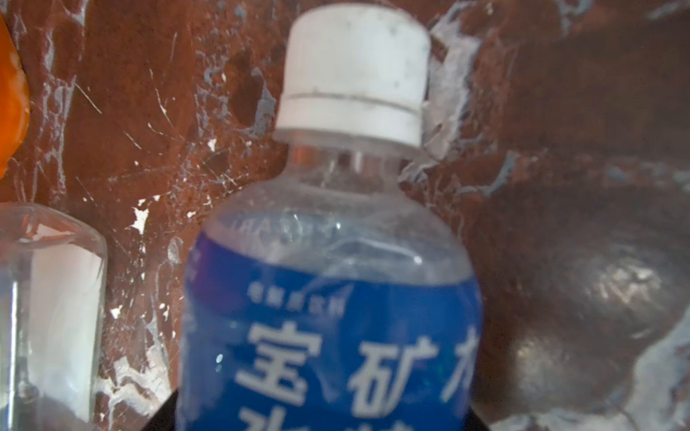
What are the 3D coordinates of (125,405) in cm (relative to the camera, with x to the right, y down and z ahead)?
(-11.4, 9.2, 14.5)

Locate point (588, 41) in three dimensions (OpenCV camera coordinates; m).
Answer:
(0.061, -0.041, 0.082)

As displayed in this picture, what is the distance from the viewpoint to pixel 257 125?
0.107 meters

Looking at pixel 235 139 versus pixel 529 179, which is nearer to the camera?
pixel 529 179

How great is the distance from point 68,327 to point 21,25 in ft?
0.474

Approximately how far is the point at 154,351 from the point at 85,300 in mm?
38

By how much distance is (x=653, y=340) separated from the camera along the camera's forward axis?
88mm

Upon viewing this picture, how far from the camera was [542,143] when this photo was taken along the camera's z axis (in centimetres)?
8.8

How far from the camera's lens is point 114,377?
0.145 metres

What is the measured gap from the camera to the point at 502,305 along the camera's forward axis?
3.77 inches

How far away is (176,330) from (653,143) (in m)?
0.172

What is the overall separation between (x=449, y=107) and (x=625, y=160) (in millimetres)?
44

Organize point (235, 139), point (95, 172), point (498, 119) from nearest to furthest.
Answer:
point (498, 119), point (235, 139), point (95, 172)

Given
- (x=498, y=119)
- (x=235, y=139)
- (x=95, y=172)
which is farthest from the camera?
(x=95, y=172)

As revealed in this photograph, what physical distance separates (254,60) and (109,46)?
7.5 cm

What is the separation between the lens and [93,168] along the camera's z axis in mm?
130

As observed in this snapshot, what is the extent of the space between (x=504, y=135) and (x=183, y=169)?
0.115 m

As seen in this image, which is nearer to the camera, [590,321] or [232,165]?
[590,321]

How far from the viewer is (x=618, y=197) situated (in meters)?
0.086

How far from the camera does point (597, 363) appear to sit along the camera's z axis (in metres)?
0.092

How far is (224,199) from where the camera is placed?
11.5 centimetres

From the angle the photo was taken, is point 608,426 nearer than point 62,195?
Yes

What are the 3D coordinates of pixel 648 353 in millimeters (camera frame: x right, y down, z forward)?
(78, 33, 89)
